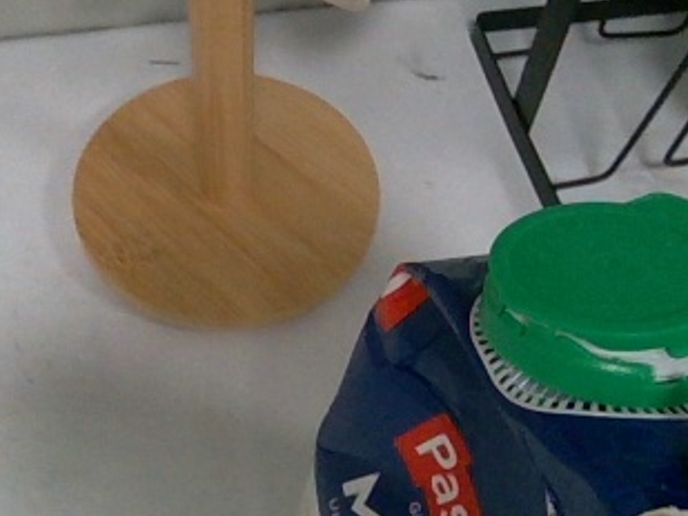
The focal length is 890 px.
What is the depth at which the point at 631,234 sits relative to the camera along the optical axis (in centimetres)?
12.3

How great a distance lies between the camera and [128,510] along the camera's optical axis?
0.986ft

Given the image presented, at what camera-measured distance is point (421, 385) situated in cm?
16.3

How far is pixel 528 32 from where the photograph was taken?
436 mm

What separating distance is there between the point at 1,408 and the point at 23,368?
0.017m

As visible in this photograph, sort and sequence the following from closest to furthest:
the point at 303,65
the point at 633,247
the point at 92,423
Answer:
the point at 633,247 → the point at 92,423 → the point at 303,65

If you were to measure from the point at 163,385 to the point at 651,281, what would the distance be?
237mm

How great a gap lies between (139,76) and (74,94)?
1.22 inches

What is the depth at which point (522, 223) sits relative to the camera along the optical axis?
0.127 metres

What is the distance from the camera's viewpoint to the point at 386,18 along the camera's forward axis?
43.6 centimetres

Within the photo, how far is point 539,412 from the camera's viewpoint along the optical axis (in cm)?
12.0

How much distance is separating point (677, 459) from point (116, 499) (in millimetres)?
232

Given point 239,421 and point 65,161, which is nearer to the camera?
point 239,421

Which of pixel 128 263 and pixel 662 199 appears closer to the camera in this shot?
pixel 662 199

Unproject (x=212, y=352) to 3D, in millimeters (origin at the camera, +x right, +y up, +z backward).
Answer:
(-50, -36, -335)

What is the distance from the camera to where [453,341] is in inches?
5.84

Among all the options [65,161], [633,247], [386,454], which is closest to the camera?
[633,247]

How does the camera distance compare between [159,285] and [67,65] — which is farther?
[67,65]

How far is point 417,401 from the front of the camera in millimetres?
165

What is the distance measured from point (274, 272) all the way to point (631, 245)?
0.228 meters

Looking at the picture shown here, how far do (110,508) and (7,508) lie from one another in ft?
0.115

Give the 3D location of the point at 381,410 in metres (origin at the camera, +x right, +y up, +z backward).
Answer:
(0.007, -0.029, -0.175)

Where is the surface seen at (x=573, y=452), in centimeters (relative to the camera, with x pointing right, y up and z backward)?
(2.8, -2.4, -11.5)
